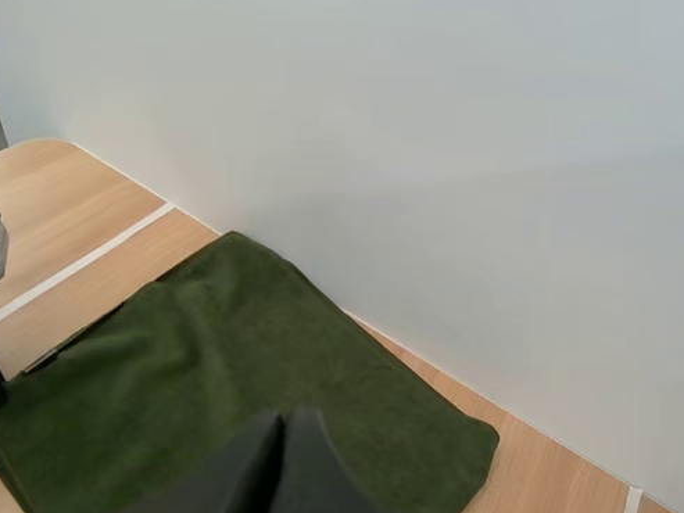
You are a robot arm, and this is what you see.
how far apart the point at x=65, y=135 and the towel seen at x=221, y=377 0.441 m.
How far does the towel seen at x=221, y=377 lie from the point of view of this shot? 0.511 m.
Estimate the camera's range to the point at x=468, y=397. 0.552 m.
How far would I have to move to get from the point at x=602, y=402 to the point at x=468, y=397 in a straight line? 0.130 m.
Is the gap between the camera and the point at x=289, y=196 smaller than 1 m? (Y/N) Y.
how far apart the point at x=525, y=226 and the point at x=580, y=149 0.079 m.
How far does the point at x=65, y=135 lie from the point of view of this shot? 0.737 m.
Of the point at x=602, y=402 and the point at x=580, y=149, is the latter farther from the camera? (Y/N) N.
